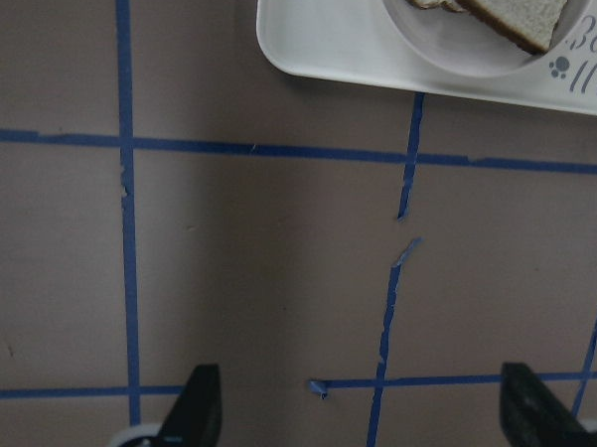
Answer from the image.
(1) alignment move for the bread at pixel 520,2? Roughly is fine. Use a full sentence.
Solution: Lining up the fingers on the bread at pixel 520,2 means moving them 5 inches to the right and 8 inches up.
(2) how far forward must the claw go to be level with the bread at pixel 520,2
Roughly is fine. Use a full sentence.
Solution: Moving straight along its axis, the tool tip reaches the level of the bread at pixel 520,2 after 8 inches.
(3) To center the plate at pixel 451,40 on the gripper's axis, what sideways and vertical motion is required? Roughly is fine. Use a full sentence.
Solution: Aligning the claw with the plate at pixel 451,40 in gripper coordinates takes 4 inches to the right and 7 inches up.
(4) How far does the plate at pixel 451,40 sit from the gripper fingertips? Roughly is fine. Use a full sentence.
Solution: From the end effector fingertips to the plate at pixel 451,40 it is 13 inches.
